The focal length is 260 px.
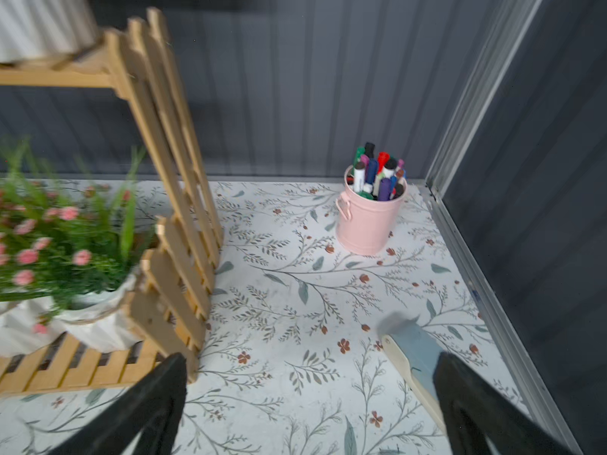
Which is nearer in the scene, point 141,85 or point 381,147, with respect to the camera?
point 141,85

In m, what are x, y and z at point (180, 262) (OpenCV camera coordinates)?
(-0.130, 0.035, 0.282)

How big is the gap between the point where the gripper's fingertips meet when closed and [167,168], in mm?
229

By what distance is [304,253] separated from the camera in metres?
0.448

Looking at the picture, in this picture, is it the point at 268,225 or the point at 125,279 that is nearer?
the point at 125,279

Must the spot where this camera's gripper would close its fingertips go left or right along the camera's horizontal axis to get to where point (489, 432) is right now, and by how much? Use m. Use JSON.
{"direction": "right", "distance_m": 0.046}

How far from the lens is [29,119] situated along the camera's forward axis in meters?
0.514

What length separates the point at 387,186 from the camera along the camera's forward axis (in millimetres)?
360

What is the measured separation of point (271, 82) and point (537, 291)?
1.750ft

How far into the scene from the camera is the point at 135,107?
0.666 feet

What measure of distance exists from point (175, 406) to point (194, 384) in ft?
0.873

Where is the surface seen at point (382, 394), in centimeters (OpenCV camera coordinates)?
(9.8, 19.0, 30.9)

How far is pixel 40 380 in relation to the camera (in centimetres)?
29.7

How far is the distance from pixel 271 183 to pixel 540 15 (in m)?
0.512

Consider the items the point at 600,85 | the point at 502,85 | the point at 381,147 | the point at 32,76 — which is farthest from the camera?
the point at 381,147

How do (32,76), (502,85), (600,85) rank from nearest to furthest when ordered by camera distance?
1. (32,76)
2. (600,85)
3. (502,85)

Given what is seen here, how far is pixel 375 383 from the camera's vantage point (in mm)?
316

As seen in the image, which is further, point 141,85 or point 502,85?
point 502,85

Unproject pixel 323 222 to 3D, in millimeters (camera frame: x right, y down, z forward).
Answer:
(40, -10, 502)

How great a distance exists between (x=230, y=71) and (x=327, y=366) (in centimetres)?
46.9

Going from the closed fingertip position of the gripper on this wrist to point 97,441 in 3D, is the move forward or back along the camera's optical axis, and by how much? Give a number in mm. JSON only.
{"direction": "back", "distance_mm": 35}

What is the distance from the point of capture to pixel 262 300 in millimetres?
385

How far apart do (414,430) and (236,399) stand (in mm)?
207

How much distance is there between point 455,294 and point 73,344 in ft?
1.737

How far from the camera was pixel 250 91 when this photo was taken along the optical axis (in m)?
0.480

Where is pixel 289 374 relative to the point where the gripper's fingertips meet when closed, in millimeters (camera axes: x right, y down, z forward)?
(-22, 121, 225)

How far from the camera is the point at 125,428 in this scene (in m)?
0.066
